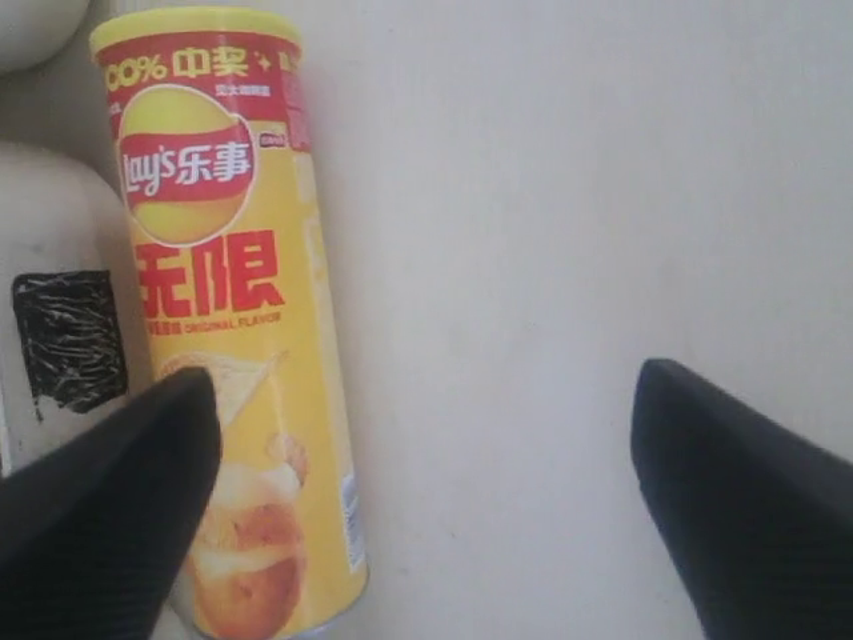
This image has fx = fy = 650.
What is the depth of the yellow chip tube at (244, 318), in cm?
21.5
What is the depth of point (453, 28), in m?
0.254
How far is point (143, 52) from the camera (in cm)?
20.3
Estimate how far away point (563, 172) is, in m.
0.252
